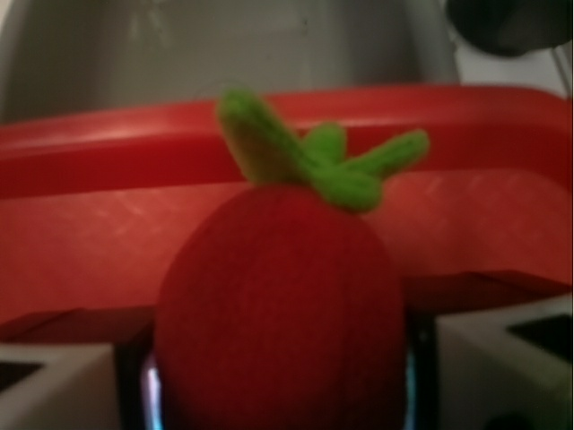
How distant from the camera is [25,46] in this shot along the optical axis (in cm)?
11.7

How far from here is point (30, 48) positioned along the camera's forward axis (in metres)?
0.120

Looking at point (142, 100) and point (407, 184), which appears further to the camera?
point (142, 100)

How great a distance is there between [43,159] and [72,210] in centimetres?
1.7

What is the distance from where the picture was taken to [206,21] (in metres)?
0.162

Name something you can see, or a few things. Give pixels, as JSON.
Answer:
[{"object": "red plush strawberry", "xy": [279, 313]}, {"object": "green felt leaf tuft", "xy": [313, 156]}]

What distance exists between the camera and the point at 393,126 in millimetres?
81

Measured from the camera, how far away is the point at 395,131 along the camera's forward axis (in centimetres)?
8.1

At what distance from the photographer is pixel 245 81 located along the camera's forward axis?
15.4 centimetres

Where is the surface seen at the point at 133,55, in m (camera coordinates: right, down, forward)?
(-0.078, -0.092, 0.159)

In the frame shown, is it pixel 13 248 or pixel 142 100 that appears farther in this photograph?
pixel 142 100

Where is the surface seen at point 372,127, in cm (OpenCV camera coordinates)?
(2.8, -2.5, 8.1)

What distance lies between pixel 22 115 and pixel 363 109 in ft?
0.444

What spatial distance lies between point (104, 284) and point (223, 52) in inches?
5.31

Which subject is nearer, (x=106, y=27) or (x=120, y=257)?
(x=120, y=257)

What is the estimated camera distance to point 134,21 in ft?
0.534

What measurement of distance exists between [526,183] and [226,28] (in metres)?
0.160

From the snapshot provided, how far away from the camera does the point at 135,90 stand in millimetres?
156
